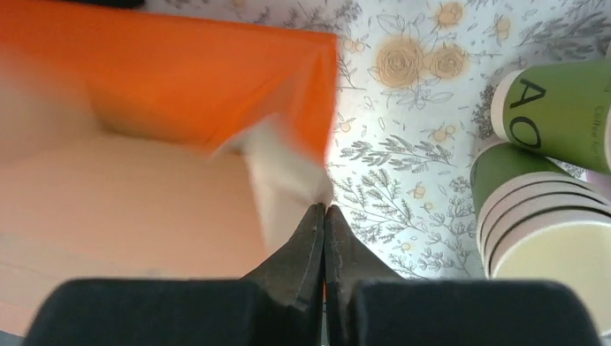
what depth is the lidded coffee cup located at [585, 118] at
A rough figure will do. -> Approx. 22 cm.
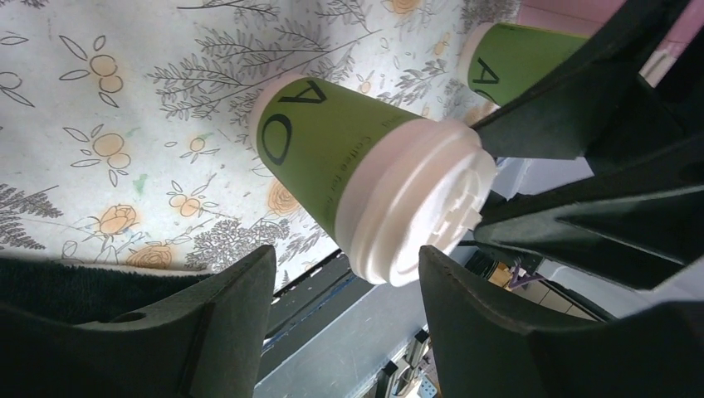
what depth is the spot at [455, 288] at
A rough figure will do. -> Approx. 10 cm.
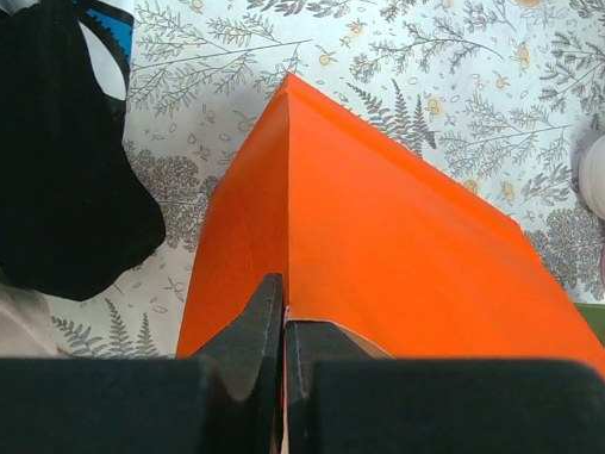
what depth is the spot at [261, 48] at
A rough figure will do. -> Approx. 39 cm.
